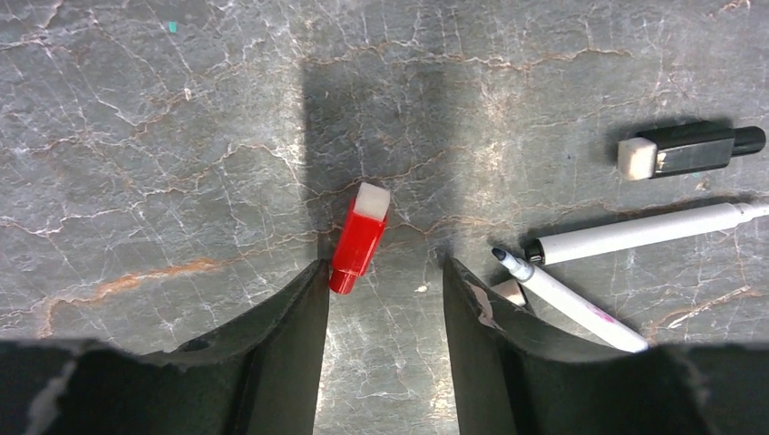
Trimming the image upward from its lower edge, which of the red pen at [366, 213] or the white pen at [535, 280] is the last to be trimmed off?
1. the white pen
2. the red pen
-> 2.
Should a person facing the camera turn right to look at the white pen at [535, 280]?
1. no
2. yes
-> 1.
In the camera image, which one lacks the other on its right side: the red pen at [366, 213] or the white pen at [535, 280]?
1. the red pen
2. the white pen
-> 2.
